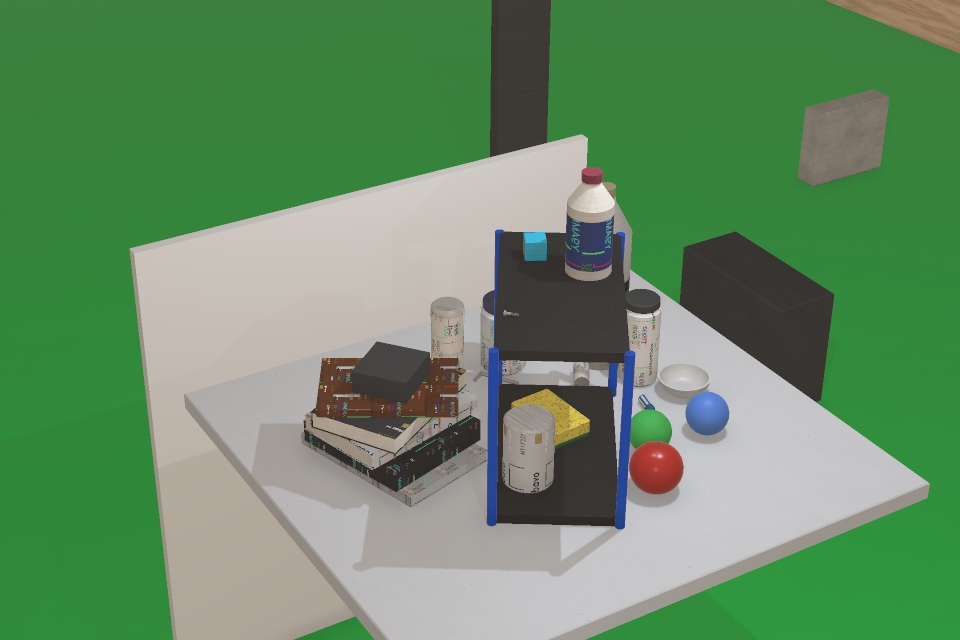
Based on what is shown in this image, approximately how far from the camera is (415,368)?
2468 mm

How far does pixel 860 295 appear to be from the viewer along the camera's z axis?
4424 mm

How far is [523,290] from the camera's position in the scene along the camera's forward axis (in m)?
2.407

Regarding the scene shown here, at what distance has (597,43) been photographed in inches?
234.16

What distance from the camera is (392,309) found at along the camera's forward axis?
3.028 m

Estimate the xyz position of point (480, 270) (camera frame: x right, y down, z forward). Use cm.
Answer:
(0.1, -9.0, 309.5)

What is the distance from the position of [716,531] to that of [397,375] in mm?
505

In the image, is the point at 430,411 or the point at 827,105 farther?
the point at 827,105

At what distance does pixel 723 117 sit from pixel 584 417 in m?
3.009

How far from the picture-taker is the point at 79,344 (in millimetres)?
4191

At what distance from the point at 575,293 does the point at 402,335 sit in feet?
1.744

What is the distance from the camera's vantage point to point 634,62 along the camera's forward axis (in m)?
5.798

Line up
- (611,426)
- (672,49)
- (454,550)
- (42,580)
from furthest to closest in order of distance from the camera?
1. (672,49)
2. (42,580)
3. (611,426)
4. (454,550)

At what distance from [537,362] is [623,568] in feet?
1.775

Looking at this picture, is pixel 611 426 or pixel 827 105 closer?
pixel 611 426

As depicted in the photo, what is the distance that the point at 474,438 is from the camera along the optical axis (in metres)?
2.544

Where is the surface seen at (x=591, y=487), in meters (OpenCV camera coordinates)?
(0.161, 0.243, 2.462)
